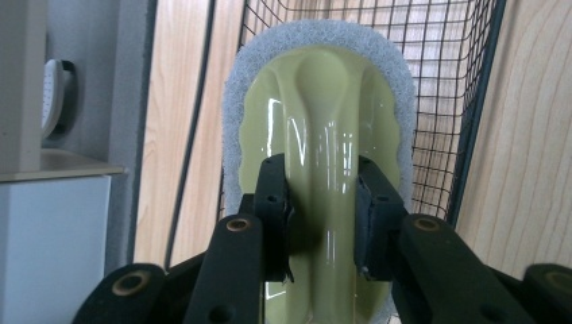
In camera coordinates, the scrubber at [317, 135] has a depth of 8.6 centimeters.
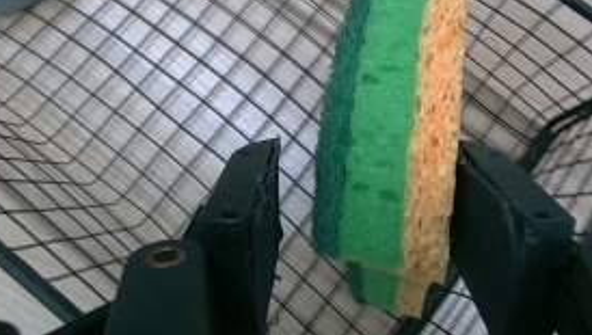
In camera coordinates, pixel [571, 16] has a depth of 19.6 centimeters.
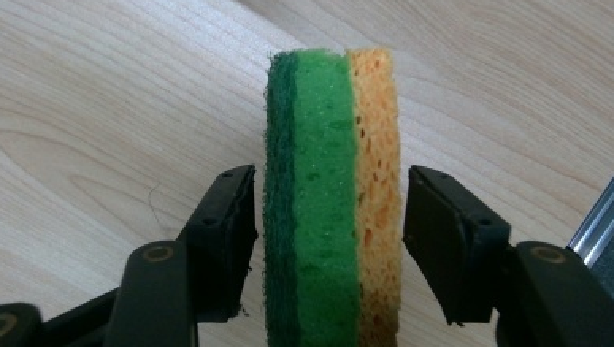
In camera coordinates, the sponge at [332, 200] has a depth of 6.4 centimeters.
